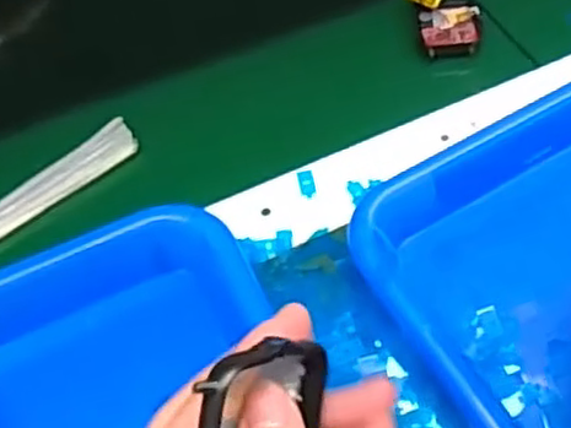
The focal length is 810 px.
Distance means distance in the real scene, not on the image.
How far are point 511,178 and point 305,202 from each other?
101 millimetres

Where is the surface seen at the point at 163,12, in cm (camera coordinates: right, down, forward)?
(-16.1, -28.0, 114.3)

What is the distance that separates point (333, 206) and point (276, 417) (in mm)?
181

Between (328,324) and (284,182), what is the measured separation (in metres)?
0.08

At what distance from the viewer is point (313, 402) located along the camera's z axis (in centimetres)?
24.4

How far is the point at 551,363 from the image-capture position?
1.097ft

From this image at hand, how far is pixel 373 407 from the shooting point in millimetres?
248

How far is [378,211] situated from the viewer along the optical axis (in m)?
0.35

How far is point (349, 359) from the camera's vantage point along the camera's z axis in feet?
1.14

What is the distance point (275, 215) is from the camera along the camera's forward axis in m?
0.40

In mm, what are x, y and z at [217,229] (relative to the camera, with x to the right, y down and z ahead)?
(-27, 6, 363)

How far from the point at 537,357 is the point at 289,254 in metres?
0.12

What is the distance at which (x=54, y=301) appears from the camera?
0.38m

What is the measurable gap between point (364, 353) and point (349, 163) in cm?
10.4

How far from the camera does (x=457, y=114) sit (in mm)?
415

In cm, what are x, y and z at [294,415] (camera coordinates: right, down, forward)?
(0.4, 5.4, 22.5)

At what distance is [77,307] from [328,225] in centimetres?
11.5

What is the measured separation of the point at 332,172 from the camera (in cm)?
40.7
